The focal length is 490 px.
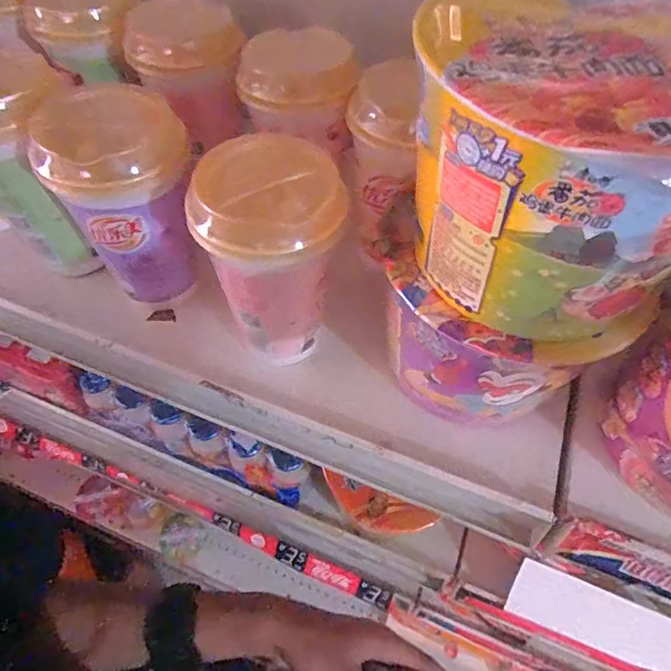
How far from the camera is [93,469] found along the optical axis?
80.1cm

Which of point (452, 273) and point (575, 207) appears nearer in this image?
point (575, 207)

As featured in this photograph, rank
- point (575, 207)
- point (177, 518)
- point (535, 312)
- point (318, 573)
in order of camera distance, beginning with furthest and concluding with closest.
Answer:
point (177, 518)
point (318, 573)
point (535, 312)
point (575, 207)

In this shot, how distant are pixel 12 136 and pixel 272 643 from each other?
1.317 feet

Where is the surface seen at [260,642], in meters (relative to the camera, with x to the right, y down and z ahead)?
(-0.060, 0.246, 0.403)

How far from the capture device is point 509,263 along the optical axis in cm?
18.8

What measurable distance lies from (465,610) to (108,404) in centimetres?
53.5

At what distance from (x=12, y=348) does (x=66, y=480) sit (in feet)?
1.783

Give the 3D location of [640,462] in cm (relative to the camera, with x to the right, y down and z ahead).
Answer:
(17.3, 7.2, 27.7)

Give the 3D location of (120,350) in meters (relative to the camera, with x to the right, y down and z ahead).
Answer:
(-0.141, 0.009, 0.325)

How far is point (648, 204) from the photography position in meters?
0.148

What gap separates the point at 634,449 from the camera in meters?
0.278

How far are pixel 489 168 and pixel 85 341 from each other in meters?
0.284

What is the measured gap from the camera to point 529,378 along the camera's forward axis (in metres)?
0.242

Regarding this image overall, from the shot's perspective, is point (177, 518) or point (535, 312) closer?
point (535, 312)

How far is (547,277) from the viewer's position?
188 millimetres

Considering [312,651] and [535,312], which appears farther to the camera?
[312,651]

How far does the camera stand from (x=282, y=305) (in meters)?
0.278

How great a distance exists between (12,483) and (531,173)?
1.082m

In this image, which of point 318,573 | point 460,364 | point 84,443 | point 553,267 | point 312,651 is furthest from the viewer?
point 84,443

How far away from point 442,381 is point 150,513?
81.7cm

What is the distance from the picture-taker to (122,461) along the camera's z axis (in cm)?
78.5

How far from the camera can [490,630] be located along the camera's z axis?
26.05 inches
